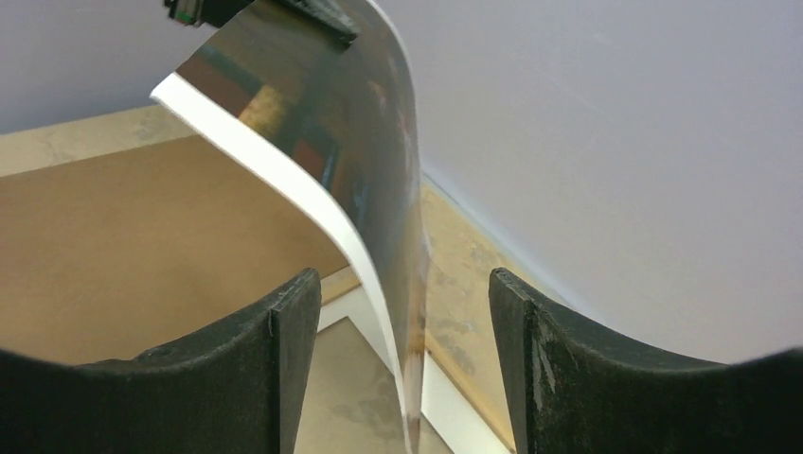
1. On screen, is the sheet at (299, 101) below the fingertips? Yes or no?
no
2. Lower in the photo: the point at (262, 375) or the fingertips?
the point at (262, 375)
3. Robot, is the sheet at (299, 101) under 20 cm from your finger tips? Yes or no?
yes
